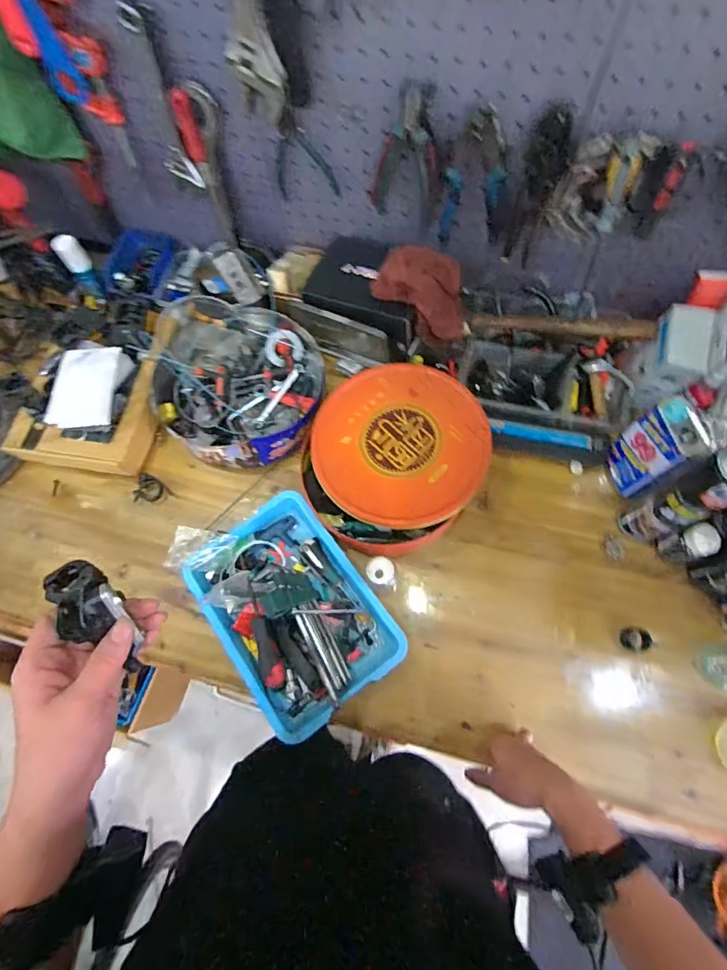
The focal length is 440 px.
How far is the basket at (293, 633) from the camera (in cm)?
68.6
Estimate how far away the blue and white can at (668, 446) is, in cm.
67.4
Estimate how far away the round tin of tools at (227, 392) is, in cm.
80.3
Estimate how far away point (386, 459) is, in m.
0.668
